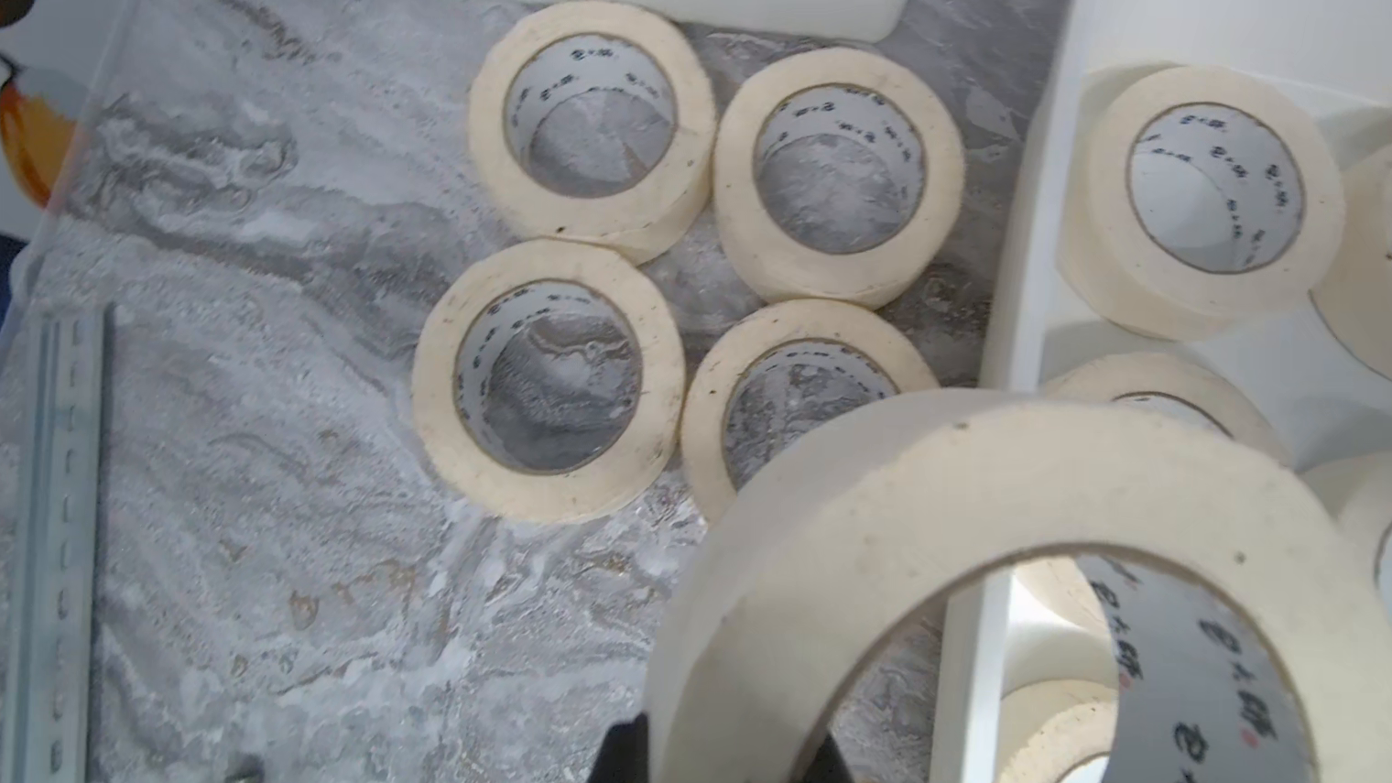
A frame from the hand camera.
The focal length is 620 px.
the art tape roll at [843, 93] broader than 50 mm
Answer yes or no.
yes

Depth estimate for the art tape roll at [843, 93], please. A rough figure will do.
Depth: 29 cm.

